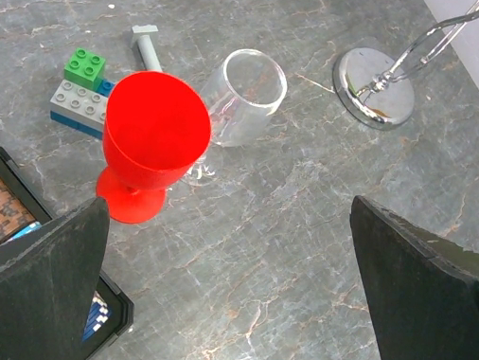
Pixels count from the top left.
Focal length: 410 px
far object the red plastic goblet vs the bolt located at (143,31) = bolt
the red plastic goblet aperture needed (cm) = 7.5
